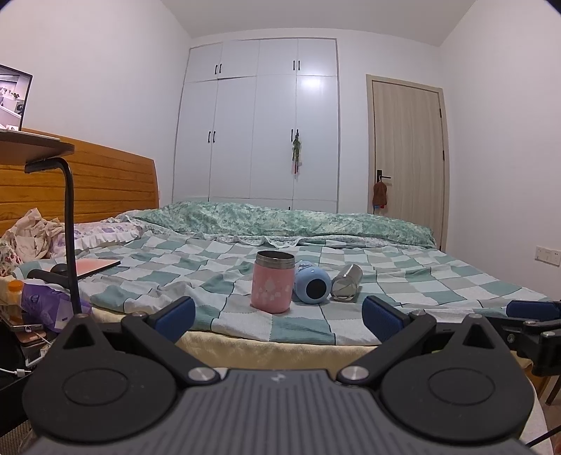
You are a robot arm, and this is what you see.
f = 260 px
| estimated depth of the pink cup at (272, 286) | 0.475 m |
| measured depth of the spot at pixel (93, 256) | 0.812 m |
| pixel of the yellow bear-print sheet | no yellow bear-print sheet in this image |
